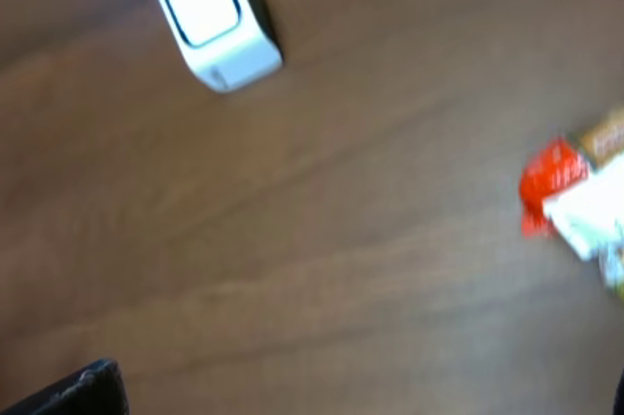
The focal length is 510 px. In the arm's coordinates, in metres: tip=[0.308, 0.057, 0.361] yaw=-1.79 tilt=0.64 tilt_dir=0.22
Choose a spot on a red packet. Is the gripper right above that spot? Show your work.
Red packet: at (556, 168)
Going straight down, the gripper lands at: (497, 299)
Gap right in the picture ≈ 0.051 m
Gap up in the picture ≈ 0.104 m
Picture right, in the arm's axes = (cos(yaw), sin(yaw)) = (cos(-1.79), sin(-1.79)) = (-0.217, -0.976)
Picture up, in the arm's axes = (-sin(yaw), cos(yaw)) = (0.976, -0.217)
Move = gap right × picture right + gap up × picture up = 0.051 × (-0.217, -0.976) + 0.104 × (0.976, -0.217) = (0.090, -0.072) m
Target = tip + move = (0.308, 0.057) + (0.090, -0.072) = (0.398, -0.015) m
Length of the move = √(0.090² + (-0.072)²) = 0.115 m
Lined up (within 0.02 m)? 0.115 ≥ 0.02, so no
